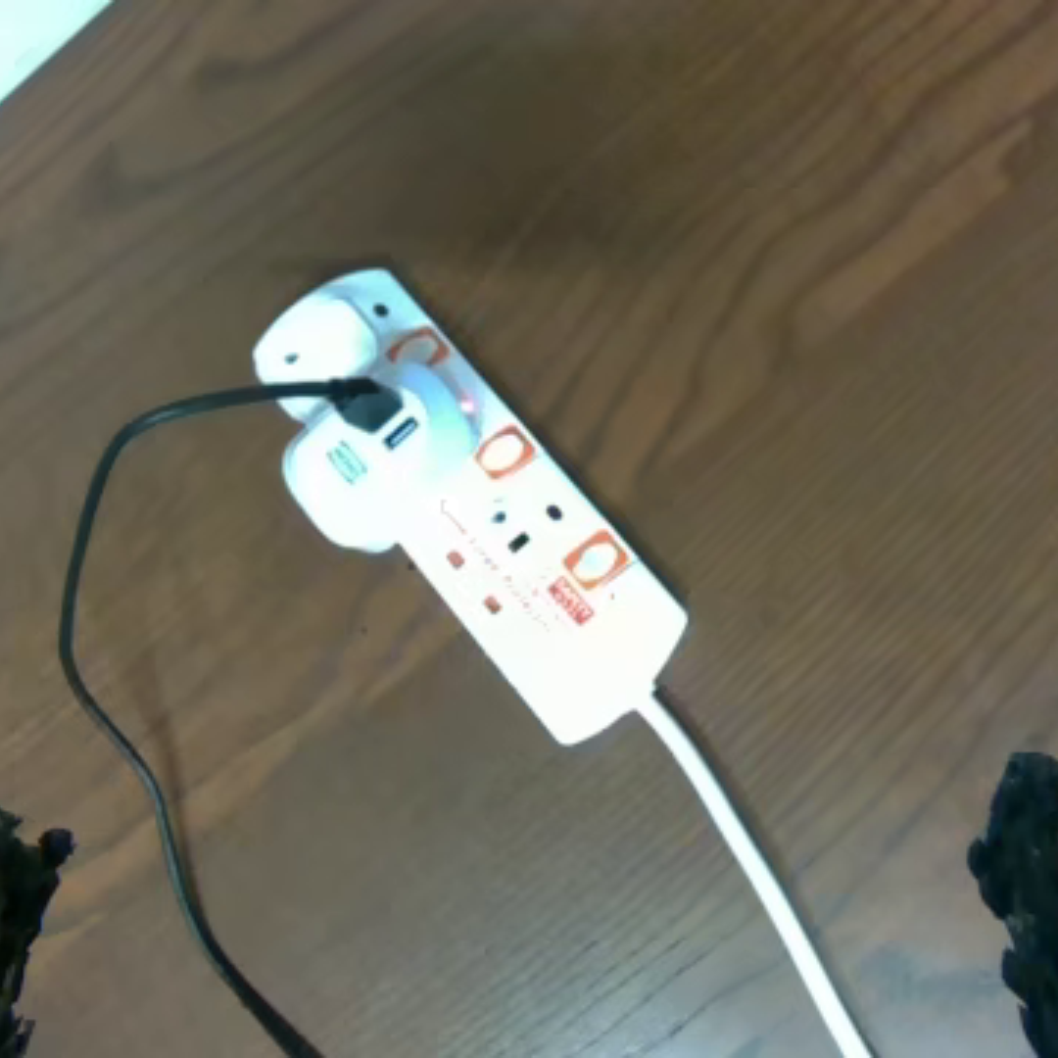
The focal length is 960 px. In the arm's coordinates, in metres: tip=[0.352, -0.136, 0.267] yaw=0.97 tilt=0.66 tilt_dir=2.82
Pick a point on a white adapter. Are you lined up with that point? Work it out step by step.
White adapter: at (436, 480)
Going straight down, the gripper lands at: (634, 763)
Gap right in the picture ≈ -0.066 m
Gap up in the picture ≈ 0.102 m
Picture right, in the arm's axes = (cos(yaw), sin(yaw)) = (cos(0.97), sin(0.97)) = (0.565, 0.825)
Picture up, in the arm's axes = (-sin(yaw), cos(yaw)) = (-0.825, 0.565)
Move = gap right * picture right + gap up * picture up = -0.066 * (0.565, 0.825) + 0.102 * (-0.825, 0.565) = (-0.121, 0.003) m
New position = tip + move = (0.352, -0.136) + (-0.121, 0.003) = (0.231, -0.133) m
Distance to move = sqrt((-0.121)^2 + 0.003^2) = 0.121 m
Lined up (within 0.02 m)? 0.121 >= 0.02, so no
